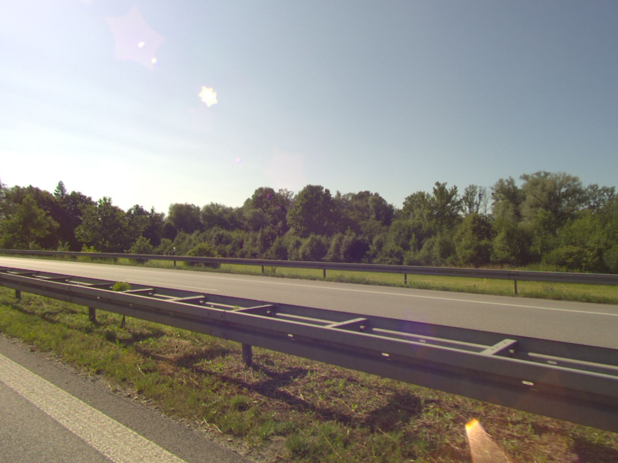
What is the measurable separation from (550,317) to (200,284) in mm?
11348

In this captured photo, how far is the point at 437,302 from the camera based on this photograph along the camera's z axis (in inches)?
448

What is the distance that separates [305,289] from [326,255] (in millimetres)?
43991

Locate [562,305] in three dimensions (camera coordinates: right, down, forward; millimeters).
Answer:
(6605, 1867, 11391)

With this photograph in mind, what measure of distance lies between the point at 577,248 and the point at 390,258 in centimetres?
2010

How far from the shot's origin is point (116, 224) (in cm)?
4020

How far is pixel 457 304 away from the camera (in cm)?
1112

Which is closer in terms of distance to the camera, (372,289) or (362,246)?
(372,289)

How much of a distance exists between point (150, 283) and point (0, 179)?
6429 centimetres

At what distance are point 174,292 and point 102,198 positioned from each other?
3424 cm

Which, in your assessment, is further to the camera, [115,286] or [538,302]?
[115,286]

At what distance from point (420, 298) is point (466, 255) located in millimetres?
33782

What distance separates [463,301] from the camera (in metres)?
11.7

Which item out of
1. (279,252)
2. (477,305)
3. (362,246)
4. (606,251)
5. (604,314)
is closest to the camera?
(604,314)

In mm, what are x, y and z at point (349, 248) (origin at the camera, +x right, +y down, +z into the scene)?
(5174, 2061, 55675)

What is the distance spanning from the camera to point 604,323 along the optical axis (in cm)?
860

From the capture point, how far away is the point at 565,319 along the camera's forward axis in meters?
8.95

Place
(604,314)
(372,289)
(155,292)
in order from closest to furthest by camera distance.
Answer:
(604,314)
(155,292)
(372,289)

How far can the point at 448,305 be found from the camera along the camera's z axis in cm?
1073

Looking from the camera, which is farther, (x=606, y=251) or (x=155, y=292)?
(x=606, y=251)

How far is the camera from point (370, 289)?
1508cm

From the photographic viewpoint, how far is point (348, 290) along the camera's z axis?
1458 centimetres

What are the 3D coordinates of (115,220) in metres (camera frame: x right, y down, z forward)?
(-19.75, -1.09, 43.48)
